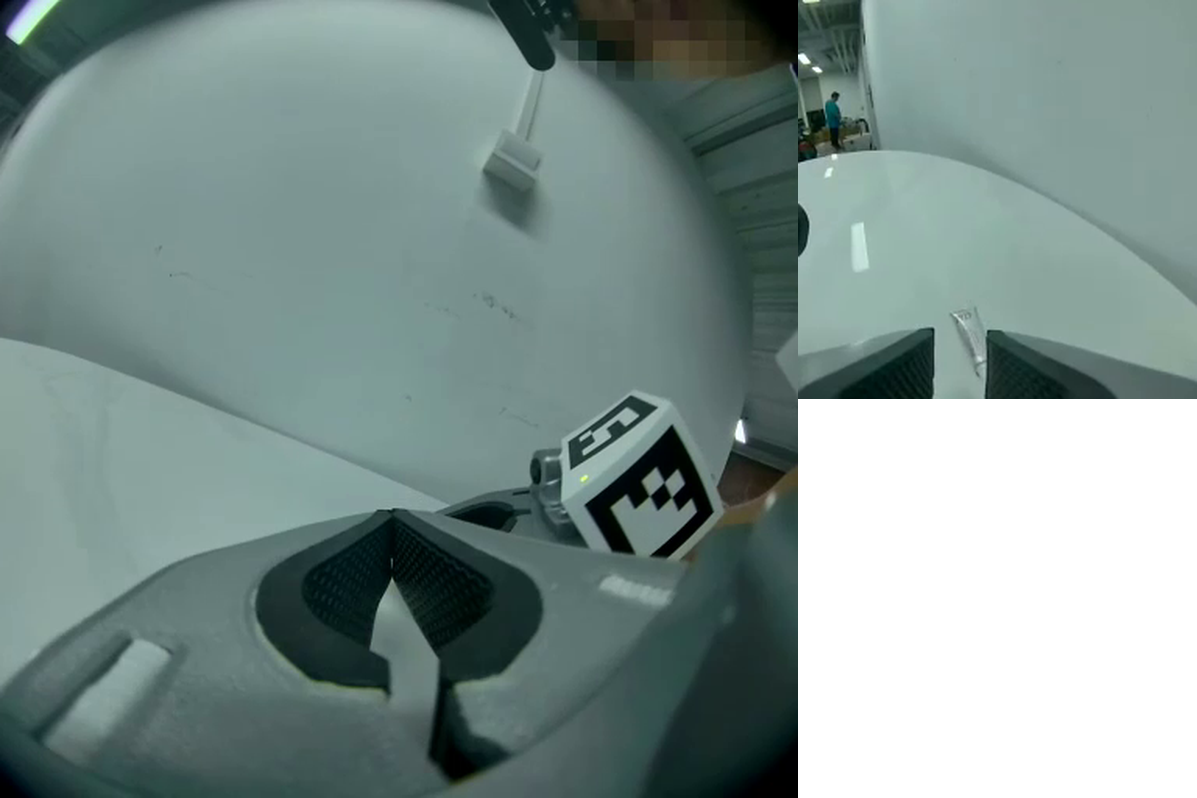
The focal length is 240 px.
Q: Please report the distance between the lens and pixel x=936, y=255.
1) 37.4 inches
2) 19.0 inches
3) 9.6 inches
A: 3
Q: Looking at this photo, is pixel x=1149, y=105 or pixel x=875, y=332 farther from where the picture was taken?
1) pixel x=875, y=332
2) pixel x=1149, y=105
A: 2
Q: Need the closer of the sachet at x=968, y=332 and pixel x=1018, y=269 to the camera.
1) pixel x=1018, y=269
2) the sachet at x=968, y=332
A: 2
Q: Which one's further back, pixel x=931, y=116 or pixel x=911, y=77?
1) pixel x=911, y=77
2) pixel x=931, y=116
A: 1
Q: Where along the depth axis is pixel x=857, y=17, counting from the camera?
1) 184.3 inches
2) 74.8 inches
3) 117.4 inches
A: 3
